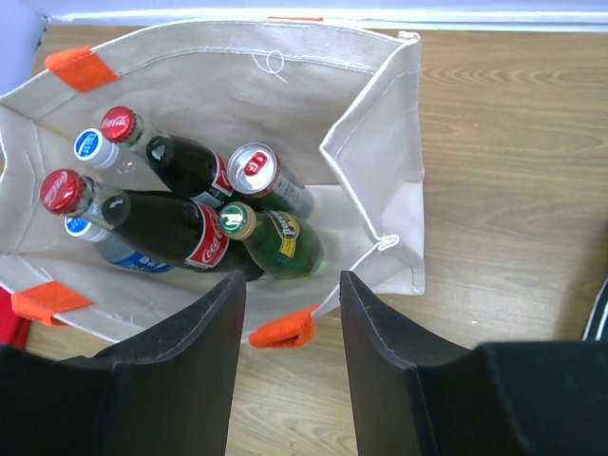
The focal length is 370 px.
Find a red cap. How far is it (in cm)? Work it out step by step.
Pixel: (62, 189)
Endpoints: (54, 213), (68, 169)
Apparent size = √((68 - 54)² + (213 - 169)²) = 46 px
True size ≈ 2.7 cm
Distance from the camera = focal length × true size / apparent size = 370 × 2.7 / 46 = 21.7 cm
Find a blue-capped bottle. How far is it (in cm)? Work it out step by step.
Pixel: (112, 249)
Endpoints: (65, 222), (156, 273)
Apparent size = √((156 - 65)² + (273 - 222)²) = 104 px
True size ≈ 10.0 cm
Distance from the camera = focal length × true size / apparent size = 370 × 10.0 / 104 = 35.6 cm
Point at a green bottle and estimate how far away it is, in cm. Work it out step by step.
Pixel: (281, 242)
Endpoints: (252, 258), (292, 215)
Apparent size = √((292 - 252)² + (258 - 215)²) = 59 px
True size ≈ 5.8 cm
Distance from the camera = focal length × true size / apparent size = 370 × 5.8 / 59 = 36.4 cm
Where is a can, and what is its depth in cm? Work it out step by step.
Pixel: (258, 175)
Endpoints: (255, 201), (287, 168)
Apparent size = √((287 - 255)² + (201 - 168)²) = 46 px
True size ≈ 4.7 cm
Distance from the camera = focal length × true size / apparent size = 370 × 4.7 / 46 = 37.8 cm
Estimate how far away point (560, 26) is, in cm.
44.0
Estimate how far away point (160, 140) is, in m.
0.300
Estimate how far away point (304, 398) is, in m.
0.430
